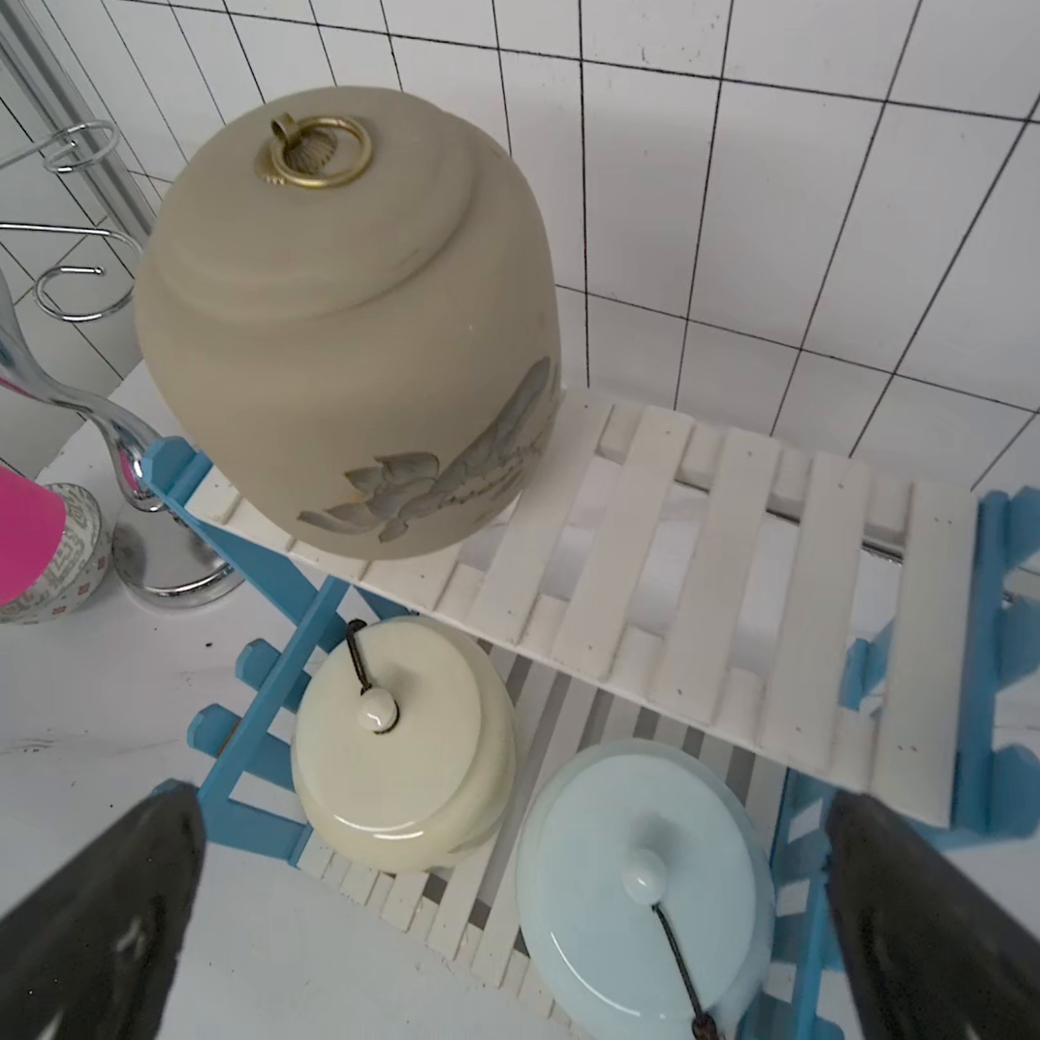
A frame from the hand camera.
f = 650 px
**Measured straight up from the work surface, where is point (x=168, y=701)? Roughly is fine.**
Its height is 0 millimetres.

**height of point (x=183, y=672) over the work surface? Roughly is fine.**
Its height is 0 millimetres.

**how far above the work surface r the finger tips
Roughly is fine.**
The tips are 377 millimetres up.

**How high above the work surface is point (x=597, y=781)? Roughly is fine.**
It's 135 millimetres up.

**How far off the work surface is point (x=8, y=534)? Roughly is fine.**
Its height is 153 millimetres.

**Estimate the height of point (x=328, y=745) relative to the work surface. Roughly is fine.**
Its height is 138 millimetres.

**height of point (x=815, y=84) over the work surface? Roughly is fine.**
Its height is 301 millimetres.

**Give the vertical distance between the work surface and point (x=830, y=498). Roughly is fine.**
Its height is 279 millimetres.

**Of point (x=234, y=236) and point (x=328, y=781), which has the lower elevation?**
Point (x=328, y=781) is lower.

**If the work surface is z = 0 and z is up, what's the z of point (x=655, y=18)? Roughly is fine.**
Its height is 322 millimetres.

